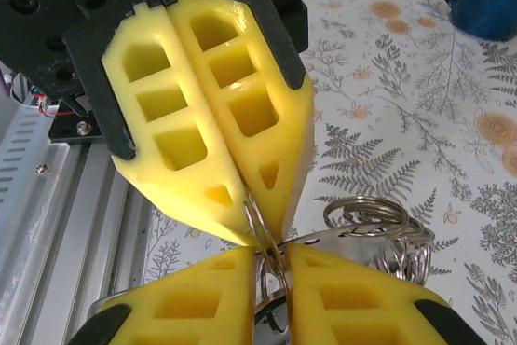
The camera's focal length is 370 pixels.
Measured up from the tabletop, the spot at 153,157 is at 20.2 cm.
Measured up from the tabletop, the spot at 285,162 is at 20.0 cm.
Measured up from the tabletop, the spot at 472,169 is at 0.0 cm.
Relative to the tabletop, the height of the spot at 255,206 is 19.6 cm.
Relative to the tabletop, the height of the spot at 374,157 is 0.0 cm.
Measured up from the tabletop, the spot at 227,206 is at 19.6 cm.
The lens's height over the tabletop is 27.0 cm.
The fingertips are 17.6 cm off the tabletop.
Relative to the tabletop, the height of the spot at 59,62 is 19.8 cm.
